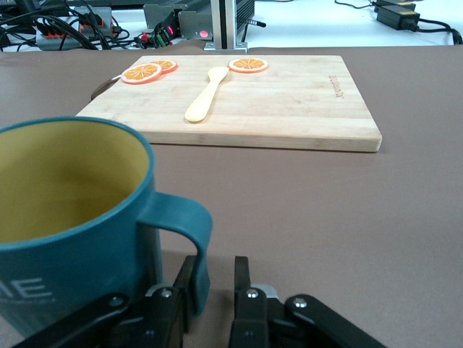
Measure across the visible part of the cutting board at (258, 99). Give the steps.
True span ≈ 32.4 cm
Opposite edges: (102, 93), (365, 104)
Span in pixels = √((365 - 102)² + (104 - 93)²) = 263 px
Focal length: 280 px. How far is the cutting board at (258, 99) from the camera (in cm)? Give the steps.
Depth = focal length × true span / span in pixels = 280 × 32.4 / 263 = 34.5 cm
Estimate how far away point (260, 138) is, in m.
0.278
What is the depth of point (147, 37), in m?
0.604
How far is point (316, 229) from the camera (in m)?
0.205
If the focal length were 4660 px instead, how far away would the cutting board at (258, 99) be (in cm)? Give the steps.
Depth = focal length × true span / span in pixels = 4660 × 32.4 / 263 = 574.1 cm
